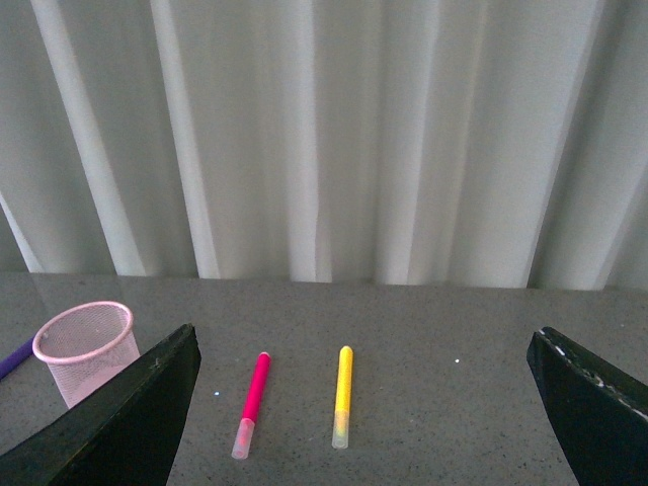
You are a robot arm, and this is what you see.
My fingers vs the cup @ (x=84, y=344): how far apart, left to right in centimetres? Roughly is fine. Answer in JSON. Count right as positive.

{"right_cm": -25}

Would a 10 centimeters advance of the TCP along its approach vector fall short of the cup @ (x=84, y=344)? Answer in JSON.

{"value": true}

According to the camera on the gripper, do we move up or down to point at the cup @ (x=84, y=344)? Answer in JSON.

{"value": "down"}

